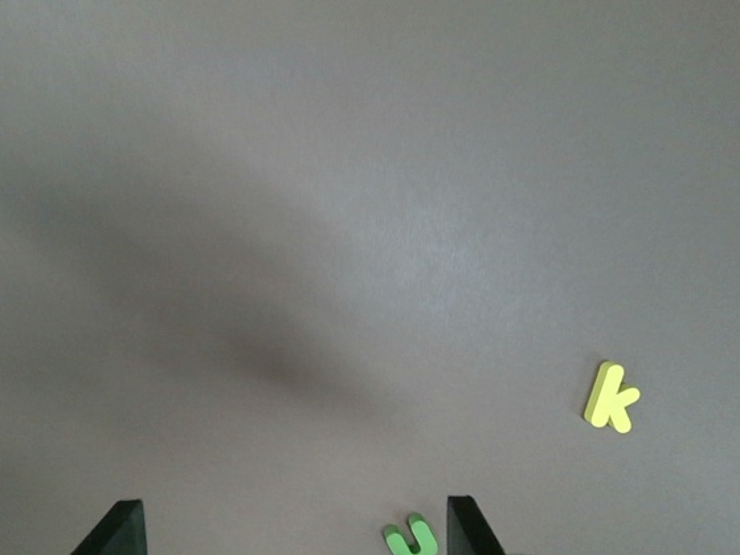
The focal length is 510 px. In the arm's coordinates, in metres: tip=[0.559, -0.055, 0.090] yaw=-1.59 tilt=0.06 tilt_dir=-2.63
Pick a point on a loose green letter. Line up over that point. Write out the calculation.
Loose green letter: pixel (412, 541)
Spot straight below the gripper: (301, 407)
Offset right in the image ≈ 0.057 m
Offset up in the image ≈ -0.076 m
Image right, in the arm's axes = (cos(yaw), sin(yaw)) = (cos(-1.59), sin(-1.59)) = (-0.019, -1.000)
Image up, in the arm's axes = (-sin(yaw), cos(yaw)) = (1.000, -0.019)
Move = offset right · image right + offset up · image up = 0.057 · (-0.019, -1.000) + (-0.076) · (1.000, -0.019) = (-0.077, -0.056) m
New position = tip + move = (0.559, -0.055) + (-0.077, -0.056) = (0.482, -0.111) m
Distance to move = √((-0.077)² + (-0.056)²) = 0.095 m
Lined up before the move (within 0.02 m)? 0.095 ≥ 0.02, so no
